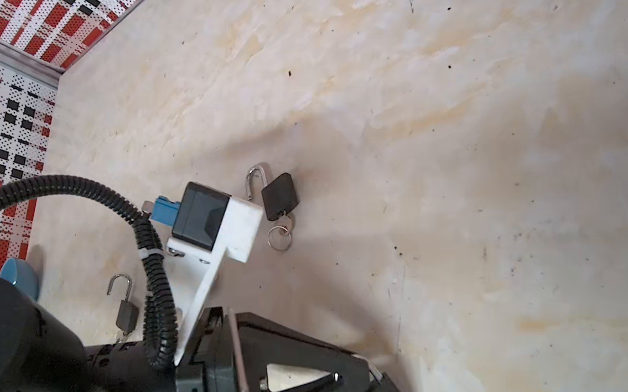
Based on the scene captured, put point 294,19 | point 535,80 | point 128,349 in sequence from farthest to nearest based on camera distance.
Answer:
point 294,19, point 535,80, point 128,349

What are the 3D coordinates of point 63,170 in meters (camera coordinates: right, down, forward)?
(-0.474, -0.048, 0.638)

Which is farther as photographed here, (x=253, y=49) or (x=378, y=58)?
(x=253, y=49)

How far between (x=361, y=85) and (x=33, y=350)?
0.273m

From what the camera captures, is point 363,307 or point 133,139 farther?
point 133,139

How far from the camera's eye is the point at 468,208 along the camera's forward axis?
24.6 centimetres

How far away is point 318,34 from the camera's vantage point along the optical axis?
35.2 centimetres

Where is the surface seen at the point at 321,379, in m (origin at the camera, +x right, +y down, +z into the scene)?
(0.004, 0.105, 0.225)

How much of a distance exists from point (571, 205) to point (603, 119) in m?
0.044

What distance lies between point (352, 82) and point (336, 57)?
31 mm

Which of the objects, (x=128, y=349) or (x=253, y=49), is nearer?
(x=128, y=349)

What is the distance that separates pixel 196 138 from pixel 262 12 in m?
0.144

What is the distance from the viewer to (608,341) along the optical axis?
0.650 ft

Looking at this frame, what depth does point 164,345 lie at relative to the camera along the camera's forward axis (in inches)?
6.84

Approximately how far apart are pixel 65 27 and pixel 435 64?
2.496 ft

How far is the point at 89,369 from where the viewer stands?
0.185 metres

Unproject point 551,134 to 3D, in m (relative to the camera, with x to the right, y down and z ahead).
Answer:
(0.127, -0.030, 0.234)

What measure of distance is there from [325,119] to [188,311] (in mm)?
194

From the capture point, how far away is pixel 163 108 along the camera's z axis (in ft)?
1.571

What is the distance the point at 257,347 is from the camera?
193 millimetres

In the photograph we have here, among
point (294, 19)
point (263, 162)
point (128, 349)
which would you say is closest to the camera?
point (128, 349)

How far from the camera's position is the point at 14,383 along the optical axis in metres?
0.124

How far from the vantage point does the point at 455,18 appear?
0.284 metres
